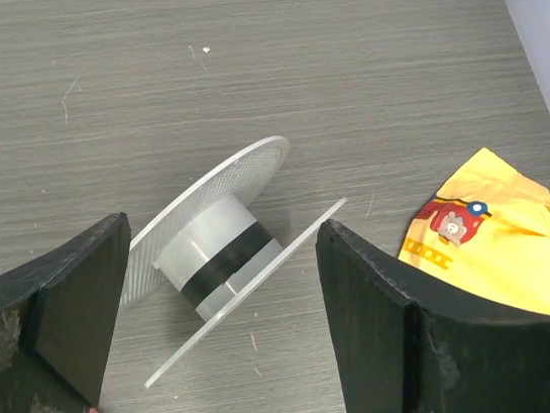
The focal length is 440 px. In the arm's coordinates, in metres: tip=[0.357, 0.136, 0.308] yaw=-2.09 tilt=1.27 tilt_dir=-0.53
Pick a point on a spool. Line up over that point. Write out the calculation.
Spool: at (204, 248)
Where the gripper would land: (222, 292)
Offset right in the image ≈ -0.013 m
Offset up in the image ≈ 0.029 m
Image right, in the arm's axes = (cos(yaw), sin(yaw)) = (cos(-2.09), sin(-2.09)) = (-0.496, -0.868)
Image up, in the arm's axes = (-sin(yaw), cos(yaw)) = (0.868, -0.496)
Move = offset right × image right + offset up × image up = -0.013 × (-0.496, -0.868) + 0.029 × (0.868, -0.496) = (0.032, -0.003) m
Target = tip + move = (0.357, 0.136) + (0.032, -0.003) = (0.389, 0.133) m
Distance to move = √(0.032² + (-0.003)²) = 0.032 m
Lined up before moving (within 0.02 m)? 0.032 ≥ 0.02, so no
